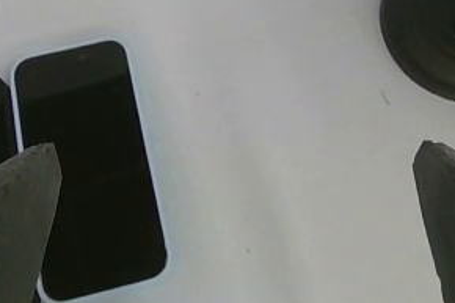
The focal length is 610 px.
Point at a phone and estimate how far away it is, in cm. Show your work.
Pixel: (74, 94)
Edge pixels: (63, 50), (106, 289)
Size in the image = sqrt((106 - 63)^2 + (289 - 50)^2) = 243 px
Real size: about 14.5 cm
Distance = focal length * real size / size in the image = 610 * 14.5 / 243 = 36.4 cm
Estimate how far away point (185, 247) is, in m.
0.350
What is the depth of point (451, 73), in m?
0.383
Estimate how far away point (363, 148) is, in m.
0.375
